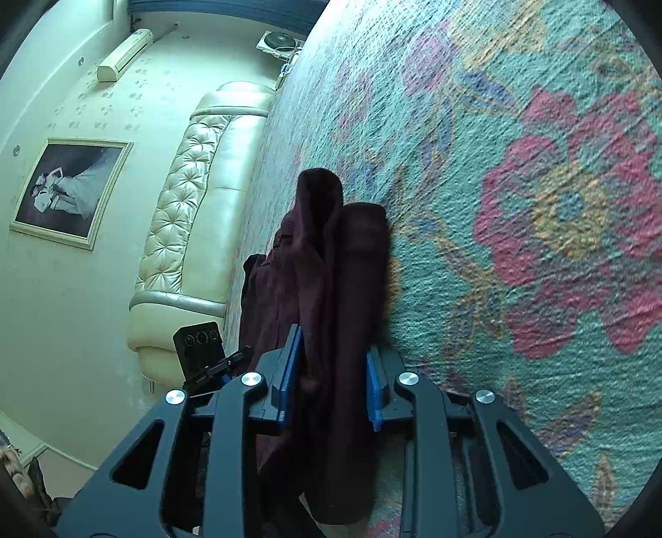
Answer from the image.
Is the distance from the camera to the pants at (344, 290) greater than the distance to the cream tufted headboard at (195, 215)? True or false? false
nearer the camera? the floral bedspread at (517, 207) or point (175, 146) the floral bedspread at (517, 207)
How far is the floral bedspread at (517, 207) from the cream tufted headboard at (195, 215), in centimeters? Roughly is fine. 160 centimetres
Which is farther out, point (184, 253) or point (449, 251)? point (184, 253)
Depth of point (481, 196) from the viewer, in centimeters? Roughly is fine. 8 centimetres
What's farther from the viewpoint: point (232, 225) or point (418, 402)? point (232, 225)
